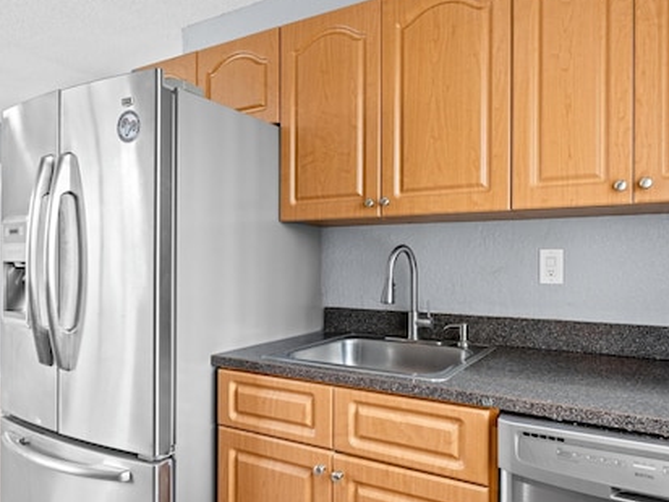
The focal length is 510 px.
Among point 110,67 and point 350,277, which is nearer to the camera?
point 350,277

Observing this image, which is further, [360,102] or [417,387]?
[360,102]

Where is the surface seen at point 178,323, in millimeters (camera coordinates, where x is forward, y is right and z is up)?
(1659, -469, -223)

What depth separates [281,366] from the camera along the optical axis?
161 centimetres

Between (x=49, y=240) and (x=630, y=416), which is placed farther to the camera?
(x=49, y=240)

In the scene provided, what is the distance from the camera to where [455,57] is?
5.32 feet

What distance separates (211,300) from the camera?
1.77 m

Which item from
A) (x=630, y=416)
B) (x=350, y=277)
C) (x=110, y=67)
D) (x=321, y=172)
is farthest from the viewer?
(x=110, y=67)

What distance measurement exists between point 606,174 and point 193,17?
8.03 feet

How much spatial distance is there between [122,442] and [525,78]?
65.6 inches

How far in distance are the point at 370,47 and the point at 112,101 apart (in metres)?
0.86

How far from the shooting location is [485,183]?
1.56 meters

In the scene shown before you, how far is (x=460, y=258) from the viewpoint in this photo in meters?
1.99

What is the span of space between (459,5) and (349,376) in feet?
3.98

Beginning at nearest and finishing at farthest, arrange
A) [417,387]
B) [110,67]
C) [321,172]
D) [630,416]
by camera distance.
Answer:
[630,416], [417,387], [321,172], [110,67]

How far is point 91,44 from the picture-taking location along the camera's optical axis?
3.36 metres

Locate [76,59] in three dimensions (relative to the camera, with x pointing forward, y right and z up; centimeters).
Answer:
(361, -165, 125)

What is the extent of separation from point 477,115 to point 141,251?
111 cm

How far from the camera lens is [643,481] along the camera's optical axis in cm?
98

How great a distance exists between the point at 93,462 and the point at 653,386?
1.70 meters

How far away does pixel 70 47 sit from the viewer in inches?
135

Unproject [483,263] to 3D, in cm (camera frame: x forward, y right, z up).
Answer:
(193, 58, -5)

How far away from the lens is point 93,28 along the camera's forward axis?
10.3 feet
